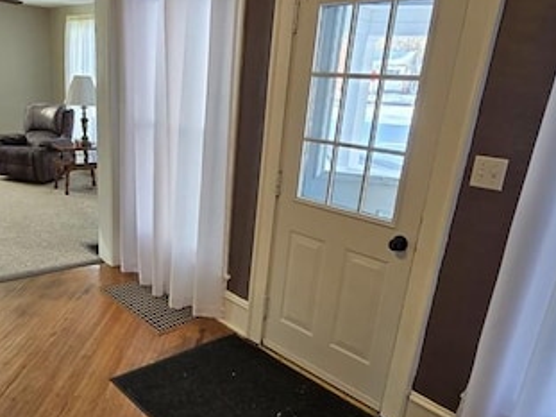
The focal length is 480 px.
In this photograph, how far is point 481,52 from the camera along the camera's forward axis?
191 cm

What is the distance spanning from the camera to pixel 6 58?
7213 millimetres

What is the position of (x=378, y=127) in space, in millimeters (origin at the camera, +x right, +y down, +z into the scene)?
(402, -327, 2213)

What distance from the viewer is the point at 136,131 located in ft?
10.7

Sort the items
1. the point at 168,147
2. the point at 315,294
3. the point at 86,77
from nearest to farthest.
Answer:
the point at 315,294 < the point at 168,147 < the point at 86,77

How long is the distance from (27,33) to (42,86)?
0.81 metres

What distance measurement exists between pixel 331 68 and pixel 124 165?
5.81ft

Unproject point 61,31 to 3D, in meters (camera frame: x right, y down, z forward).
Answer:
(-3.51, -2.80, 7.56)

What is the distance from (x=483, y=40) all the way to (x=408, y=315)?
1081 mm

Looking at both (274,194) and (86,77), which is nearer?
(274,194)

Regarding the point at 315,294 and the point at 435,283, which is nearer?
the point at 435,283

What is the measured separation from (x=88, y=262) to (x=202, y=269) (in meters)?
1.33

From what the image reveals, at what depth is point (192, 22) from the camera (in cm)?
277

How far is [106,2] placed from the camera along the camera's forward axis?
132 inches

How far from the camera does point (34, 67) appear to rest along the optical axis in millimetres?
7560

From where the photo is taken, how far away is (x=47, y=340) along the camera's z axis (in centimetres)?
252

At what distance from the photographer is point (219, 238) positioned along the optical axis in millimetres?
2923

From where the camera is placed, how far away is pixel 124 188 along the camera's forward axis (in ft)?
11.3

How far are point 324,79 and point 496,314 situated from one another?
125cm

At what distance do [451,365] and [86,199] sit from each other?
469 centimetres

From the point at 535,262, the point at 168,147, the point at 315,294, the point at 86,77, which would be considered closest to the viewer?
the point at 535,262

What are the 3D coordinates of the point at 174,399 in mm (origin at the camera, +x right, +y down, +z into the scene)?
(-511, 936, 2187)

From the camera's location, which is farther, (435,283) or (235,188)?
(235,188)
